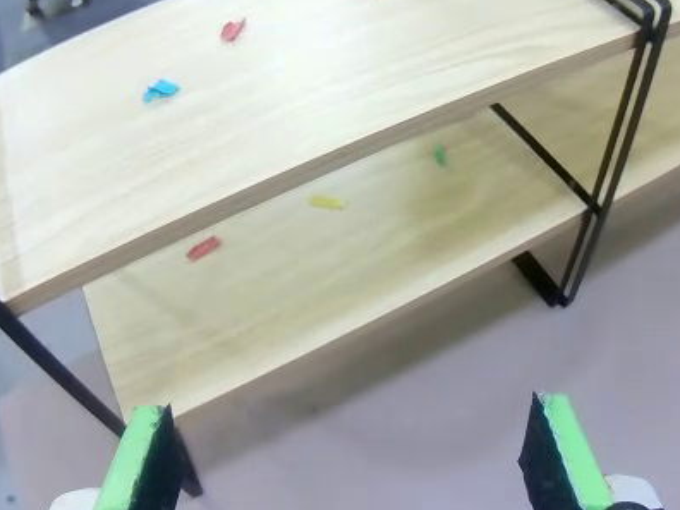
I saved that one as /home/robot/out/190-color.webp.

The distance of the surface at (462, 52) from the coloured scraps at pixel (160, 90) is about 17 cm.
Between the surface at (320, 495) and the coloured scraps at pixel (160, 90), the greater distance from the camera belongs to the surface at (320, 495).
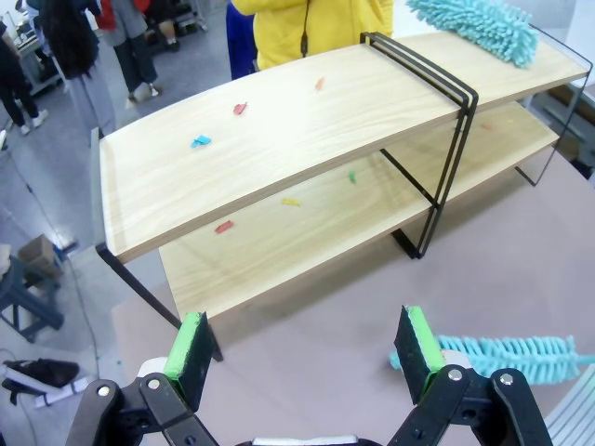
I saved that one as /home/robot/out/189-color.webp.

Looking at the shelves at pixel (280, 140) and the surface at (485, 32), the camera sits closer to the shelves at pixel (280, 140).
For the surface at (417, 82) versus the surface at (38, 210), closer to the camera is the surface at (417, 82).
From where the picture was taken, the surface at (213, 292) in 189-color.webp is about 44 cm away.
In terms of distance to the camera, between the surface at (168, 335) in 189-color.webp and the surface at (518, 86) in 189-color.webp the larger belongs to the surface at (168, 335) in 189-color.webp.
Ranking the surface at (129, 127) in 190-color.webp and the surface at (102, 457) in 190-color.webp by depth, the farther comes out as the surface at (102, 457) in 190-color.webp.
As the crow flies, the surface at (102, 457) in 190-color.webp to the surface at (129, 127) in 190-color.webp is 38 cm.
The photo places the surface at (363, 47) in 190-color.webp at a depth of 34 cm.
